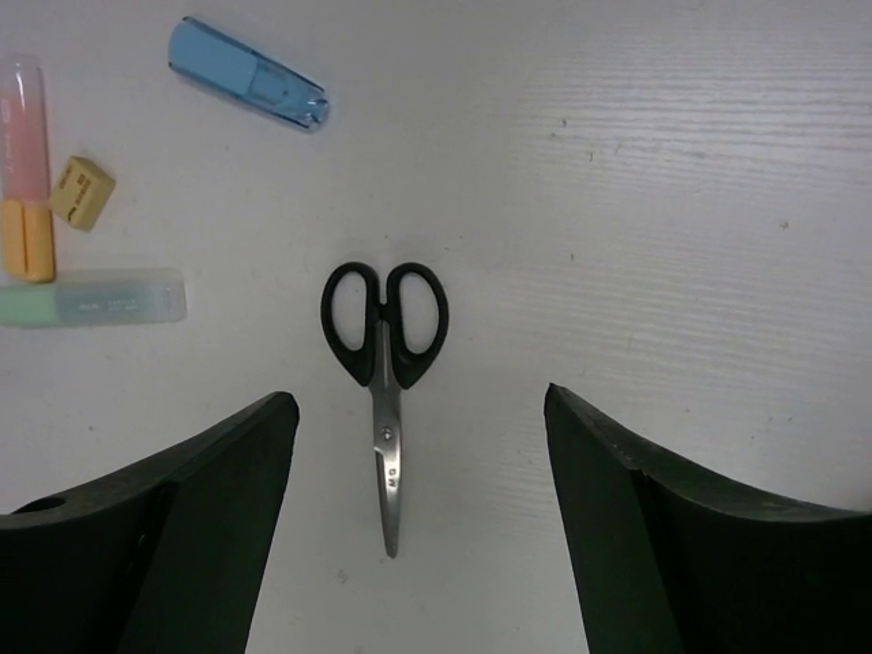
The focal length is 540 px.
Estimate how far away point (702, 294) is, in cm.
23.3
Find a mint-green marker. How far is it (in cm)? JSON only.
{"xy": [101, 296], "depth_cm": 28.9}
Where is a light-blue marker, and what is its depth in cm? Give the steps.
Location: (210, 57)
Edges: (171, 38), (326, 115)
Size in pixels = sqrt((326 - 171)^2 + (115 - 38)^2) = 173 px
True size: about 8.4 cm
Depth = focal length * true size / size in pixels = 540 * 8.4 / 173 = 26.2 cm
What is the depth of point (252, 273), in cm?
27.9
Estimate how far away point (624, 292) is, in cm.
24.0
